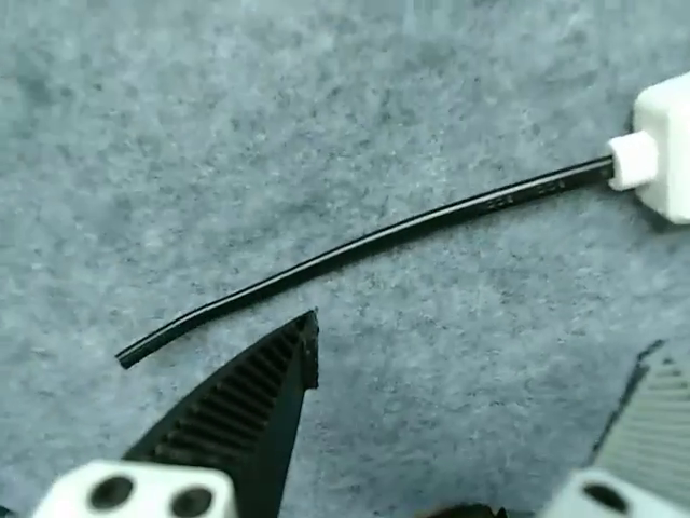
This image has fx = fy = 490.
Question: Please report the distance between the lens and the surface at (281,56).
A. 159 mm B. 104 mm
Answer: B

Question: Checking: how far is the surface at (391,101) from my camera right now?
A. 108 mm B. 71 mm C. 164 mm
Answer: A

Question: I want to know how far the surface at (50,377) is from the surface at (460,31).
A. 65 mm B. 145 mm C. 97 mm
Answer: B

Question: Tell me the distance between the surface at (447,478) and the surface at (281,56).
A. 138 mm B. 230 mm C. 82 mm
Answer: A

